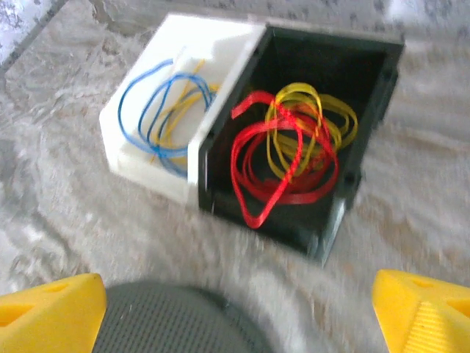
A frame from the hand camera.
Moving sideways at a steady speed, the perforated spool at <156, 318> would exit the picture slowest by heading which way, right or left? right
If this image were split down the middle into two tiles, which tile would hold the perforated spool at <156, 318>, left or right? left
